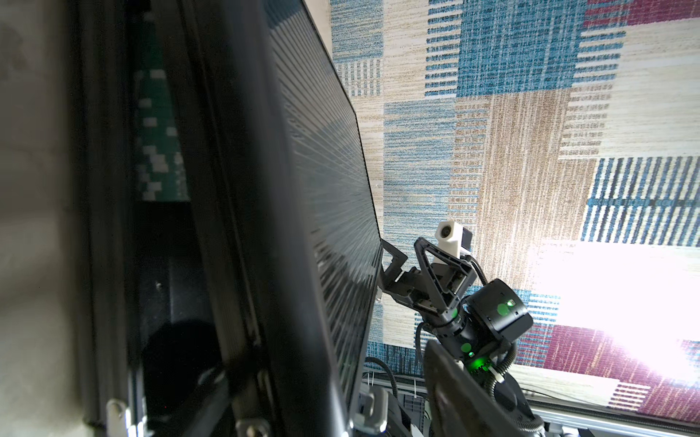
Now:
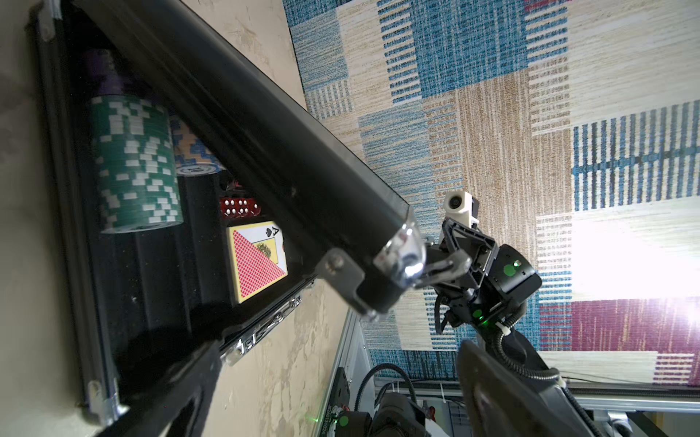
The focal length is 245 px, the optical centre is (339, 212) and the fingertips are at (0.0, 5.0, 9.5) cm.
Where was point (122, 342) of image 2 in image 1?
[142, 340]
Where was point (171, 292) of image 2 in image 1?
[198, 279]
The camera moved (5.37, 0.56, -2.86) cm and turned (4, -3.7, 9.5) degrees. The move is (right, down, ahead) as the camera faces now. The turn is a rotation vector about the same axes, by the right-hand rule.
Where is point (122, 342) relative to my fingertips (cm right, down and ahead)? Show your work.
In image 1: (142, 340)
Lens distortion: small
With the camera's turn undone = (142, 340) rotated by (-4, 3.7, -9.5) degrees = (184, 386)
Parallax in x = 184 − 122 = 62 px
Pixels from centre = 184 − 339 = -155 px
Depth = (focal length × move right − pixels from centre × move ahead) ÷ parallax = (245 × 5.37 − (-155) × (-2.86)) ÷ 62 = (1315.65 − 443.3) ÷ 62 = 872.35 ÷ 62 = 14.1 cm
Right of the camera ≈ -12.5 cm
Down from the camera ≈ 7.0 cm
From the fingertips = (right, down, depth) − fingertips = (-12.5, 7.0, 14.1) − (0.0, 5.0, 9.5) = (-12.5, 2.0, 4.6) cm
Between the fingers? no
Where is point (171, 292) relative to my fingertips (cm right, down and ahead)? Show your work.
In image 1: (198, 279)
Lens distortion: small
With the camera's turn undone = (198, 279) rotated by (-4, 3.7, -9.5) degrees = (229, 316)
Parallax in x = 229 − 171 = 58 px
Pixels from centre = 229 − 339 = -110 px
Depth = (focal length × move right − pixels from centre × move ahead) ÷ parallax = (245 × 5.37 − (-110) × (-2.86)) ÷ 58 = (1315.65 − 314.6) ÷ 58 = 1001.05 ÷ 58 = 17.3 cm
Right of the camera ≈ -11.8 cm
Down from the camera ≈ 5.3 cm
From the fingertips = (right, down, depth) − fingertips = (-11.8, 5.3, 17.3) − (0.0, 5.0, 9.5) = (-11.8, 0.3, 7.8) cm
Between the fingers? no
